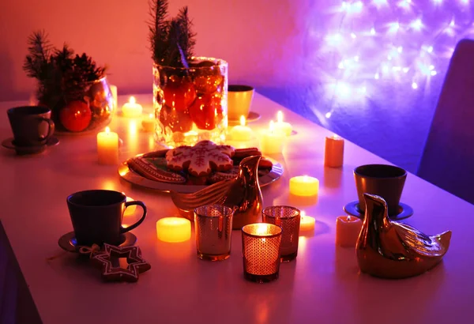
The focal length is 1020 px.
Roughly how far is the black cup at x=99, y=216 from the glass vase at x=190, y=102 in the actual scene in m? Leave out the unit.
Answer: 0.62
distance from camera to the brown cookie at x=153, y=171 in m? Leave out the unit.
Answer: 1.94
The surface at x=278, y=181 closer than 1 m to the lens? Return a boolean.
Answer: False
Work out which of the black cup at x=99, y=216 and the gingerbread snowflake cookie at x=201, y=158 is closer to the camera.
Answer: black cup
